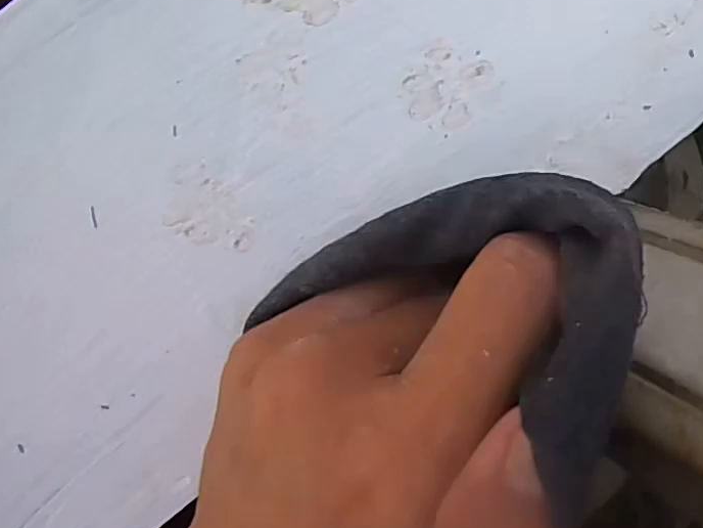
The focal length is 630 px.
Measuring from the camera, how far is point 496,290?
4.30 inches

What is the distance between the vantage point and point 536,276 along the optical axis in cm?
10.7

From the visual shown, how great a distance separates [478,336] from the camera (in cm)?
10.7

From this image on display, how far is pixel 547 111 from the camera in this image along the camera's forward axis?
0.632ft

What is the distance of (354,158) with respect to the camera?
0.183 m

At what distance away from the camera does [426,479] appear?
3.89 inches

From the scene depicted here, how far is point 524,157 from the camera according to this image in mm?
194

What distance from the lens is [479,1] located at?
0.179 metres

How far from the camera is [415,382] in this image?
107 millimetres

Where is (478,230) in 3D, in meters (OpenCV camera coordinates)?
(0.024, -0.006, 0.119)
